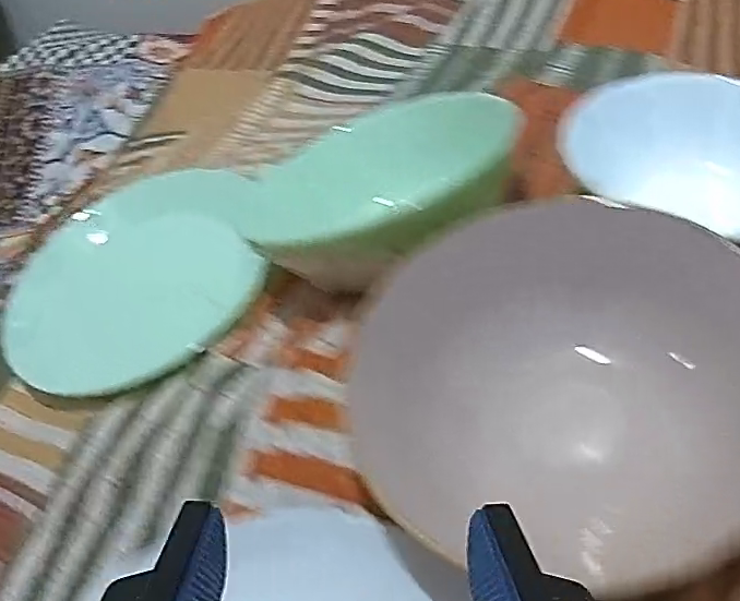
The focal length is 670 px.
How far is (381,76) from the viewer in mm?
577

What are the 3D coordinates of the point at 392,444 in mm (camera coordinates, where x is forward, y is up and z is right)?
(216, -47, 7)

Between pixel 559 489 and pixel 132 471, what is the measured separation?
188 mm

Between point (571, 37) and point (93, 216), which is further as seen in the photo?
point (571, 37)

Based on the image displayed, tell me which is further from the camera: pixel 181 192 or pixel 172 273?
pixel 181 192

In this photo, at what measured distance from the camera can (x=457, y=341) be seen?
256mm

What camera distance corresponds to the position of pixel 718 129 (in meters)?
0.328

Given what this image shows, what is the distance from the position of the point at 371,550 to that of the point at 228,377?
0.127 meters

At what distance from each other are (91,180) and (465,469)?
2.008ft

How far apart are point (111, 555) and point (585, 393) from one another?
21.1 cm

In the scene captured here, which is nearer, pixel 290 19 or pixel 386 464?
pixel 386 464

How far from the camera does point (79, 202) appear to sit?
0.653m

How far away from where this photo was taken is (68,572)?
26.3 centimetres

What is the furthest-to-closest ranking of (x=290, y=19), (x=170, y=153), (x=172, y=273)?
(x=290, y=19) > (x=170, y=153) > (x=172, y=273)

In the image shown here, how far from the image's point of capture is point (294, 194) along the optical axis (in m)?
0.366

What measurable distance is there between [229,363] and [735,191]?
276 mm

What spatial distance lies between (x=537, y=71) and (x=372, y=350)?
0.349 m

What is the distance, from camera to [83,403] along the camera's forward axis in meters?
0.336

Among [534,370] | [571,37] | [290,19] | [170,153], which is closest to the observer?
[534,370]

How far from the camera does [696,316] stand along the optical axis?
0.750 ft

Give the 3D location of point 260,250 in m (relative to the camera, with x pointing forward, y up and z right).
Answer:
(0.304, 0.023, -0.050)

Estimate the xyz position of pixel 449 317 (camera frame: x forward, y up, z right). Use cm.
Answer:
(25.7, -0.6, 3.0)

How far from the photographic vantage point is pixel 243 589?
21.8cm
